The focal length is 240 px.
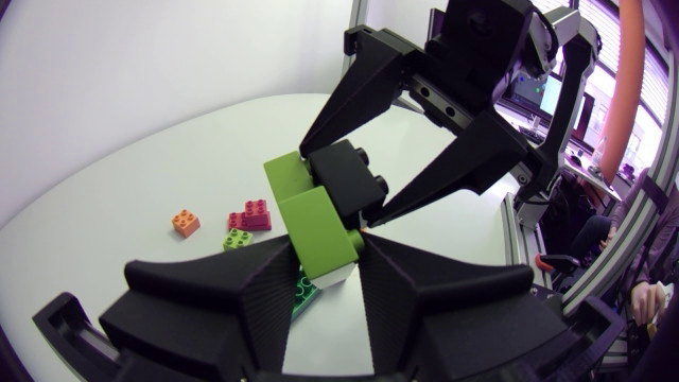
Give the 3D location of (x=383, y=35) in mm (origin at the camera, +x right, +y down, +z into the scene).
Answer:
(35, -87, 132)

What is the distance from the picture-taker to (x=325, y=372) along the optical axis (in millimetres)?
178

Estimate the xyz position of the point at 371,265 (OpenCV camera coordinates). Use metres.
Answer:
(0.016, 0.034, 0.082)

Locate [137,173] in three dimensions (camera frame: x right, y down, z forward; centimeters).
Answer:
(-40.6, 0.2, 39.5)

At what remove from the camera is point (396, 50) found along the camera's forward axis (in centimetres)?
11.9

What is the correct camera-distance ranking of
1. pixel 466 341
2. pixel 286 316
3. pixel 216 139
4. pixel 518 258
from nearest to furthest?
pixel 466 341 → pixel 286 316 → pixel 518 258 → pixel 216 139

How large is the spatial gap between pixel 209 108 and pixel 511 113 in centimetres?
197.5

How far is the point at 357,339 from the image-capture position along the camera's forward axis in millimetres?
214

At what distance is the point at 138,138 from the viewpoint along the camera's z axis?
527 mm

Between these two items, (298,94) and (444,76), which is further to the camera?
(298,94)

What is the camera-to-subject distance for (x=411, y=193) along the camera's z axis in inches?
3.99

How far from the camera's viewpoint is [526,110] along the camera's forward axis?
128.3cm

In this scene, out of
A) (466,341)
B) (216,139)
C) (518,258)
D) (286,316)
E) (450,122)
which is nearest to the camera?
(466,341)

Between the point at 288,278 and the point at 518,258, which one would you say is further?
the point at 518,258

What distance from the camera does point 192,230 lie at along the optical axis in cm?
30.4

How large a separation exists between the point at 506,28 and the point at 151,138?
0.727 meters

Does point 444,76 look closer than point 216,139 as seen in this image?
Yes

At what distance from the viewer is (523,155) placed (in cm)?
8.5

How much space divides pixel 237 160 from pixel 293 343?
382mm

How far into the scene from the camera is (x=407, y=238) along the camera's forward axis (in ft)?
1.159

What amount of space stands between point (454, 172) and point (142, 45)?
2.328 ft

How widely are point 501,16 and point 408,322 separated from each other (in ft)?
0.439

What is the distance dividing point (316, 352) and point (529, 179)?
9.43 inches
